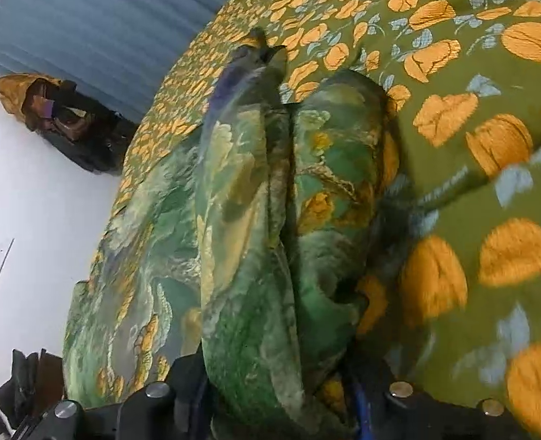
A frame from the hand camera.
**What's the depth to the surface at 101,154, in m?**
2.19

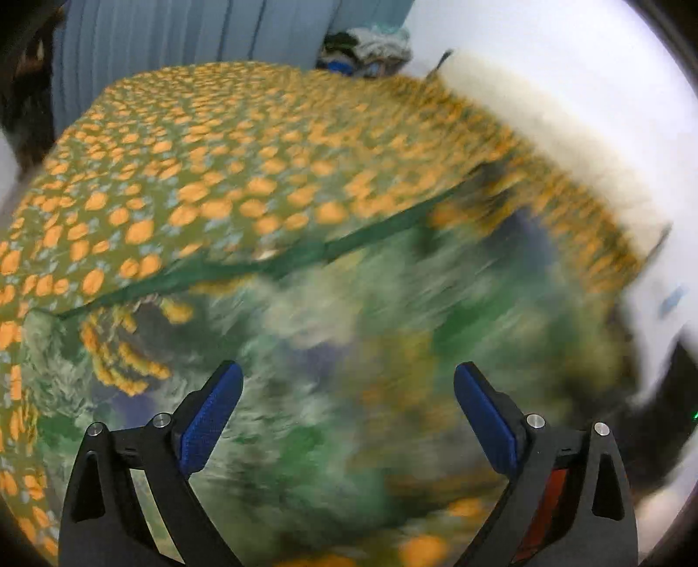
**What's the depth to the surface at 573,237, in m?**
0.74

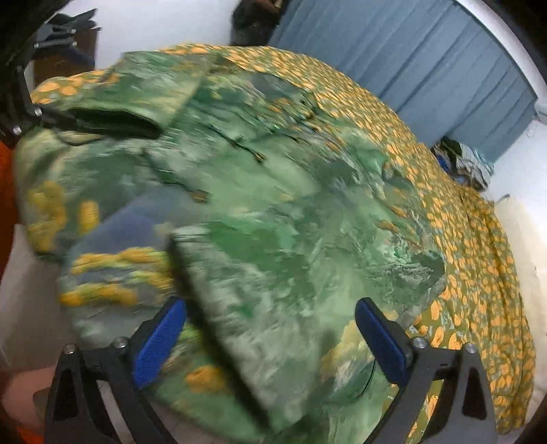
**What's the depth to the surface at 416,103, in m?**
1.43

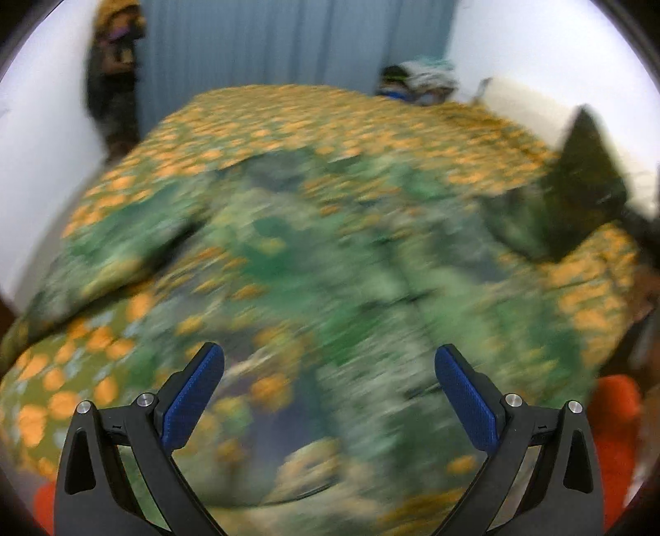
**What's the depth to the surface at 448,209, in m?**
0.40

